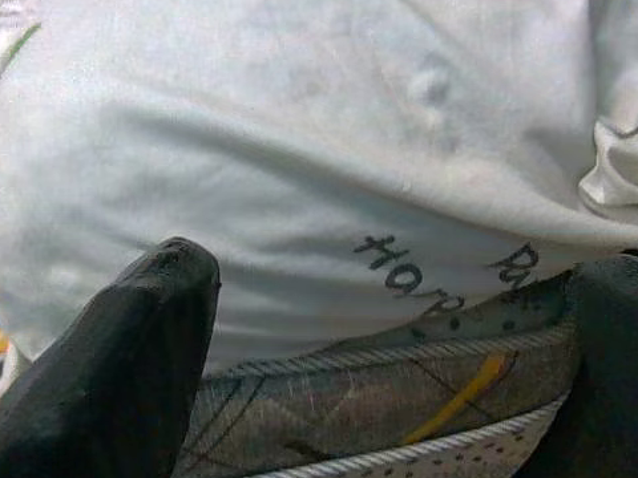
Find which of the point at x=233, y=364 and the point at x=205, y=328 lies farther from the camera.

point at x=233, y=364

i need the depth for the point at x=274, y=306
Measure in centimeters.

22.2

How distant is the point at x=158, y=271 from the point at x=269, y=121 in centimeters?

12.4

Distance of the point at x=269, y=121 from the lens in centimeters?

19.7

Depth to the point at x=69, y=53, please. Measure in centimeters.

22.8

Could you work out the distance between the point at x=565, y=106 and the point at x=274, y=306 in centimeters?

13.7

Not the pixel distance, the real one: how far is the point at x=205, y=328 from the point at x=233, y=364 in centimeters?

15.7

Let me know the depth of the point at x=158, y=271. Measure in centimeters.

8.2

